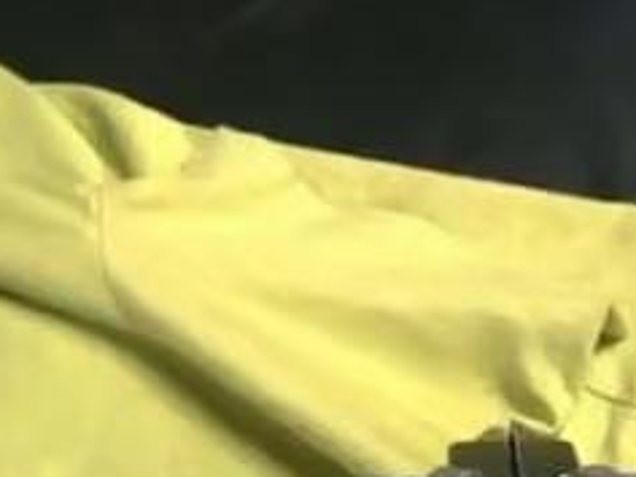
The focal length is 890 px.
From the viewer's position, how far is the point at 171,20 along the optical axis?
1.383ft

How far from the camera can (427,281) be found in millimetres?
269

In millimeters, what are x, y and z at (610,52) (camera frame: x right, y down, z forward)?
(120, -77, 352)

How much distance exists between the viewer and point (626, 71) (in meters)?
0.343

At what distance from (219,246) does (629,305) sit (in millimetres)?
131

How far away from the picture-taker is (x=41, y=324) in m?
0.295

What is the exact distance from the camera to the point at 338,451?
26.2 cm

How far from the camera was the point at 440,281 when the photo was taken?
0.268 meters

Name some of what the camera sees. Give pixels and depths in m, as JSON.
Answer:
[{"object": "shirt", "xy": [276, 297], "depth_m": 0.274}]

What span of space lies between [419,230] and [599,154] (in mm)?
79

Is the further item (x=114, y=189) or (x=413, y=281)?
(x=114, y=189)

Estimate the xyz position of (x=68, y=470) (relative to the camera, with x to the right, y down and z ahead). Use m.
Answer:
(-0.069, 0.066, 0.265)

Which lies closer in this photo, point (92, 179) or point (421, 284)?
point (421, 284)

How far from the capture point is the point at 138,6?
0.433 m

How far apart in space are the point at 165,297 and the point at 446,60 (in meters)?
0.164

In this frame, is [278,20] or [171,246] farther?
[278,20]

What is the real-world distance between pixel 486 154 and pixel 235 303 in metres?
0.114

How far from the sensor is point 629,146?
31.6 cm
